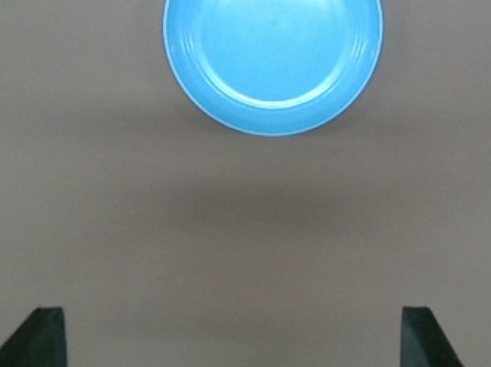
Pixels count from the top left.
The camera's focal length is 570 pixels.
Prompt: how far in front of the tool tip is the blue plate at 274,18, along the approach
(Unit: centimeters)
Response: 37.6 cm from the fingertips.

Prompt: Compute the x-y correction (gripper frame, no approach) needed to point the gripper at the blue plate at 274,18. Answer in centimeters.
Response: It's 1.3 cm right and 11.0 cm up in the gripper's frame.

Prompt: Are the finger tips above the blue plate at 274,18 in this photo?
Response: No.

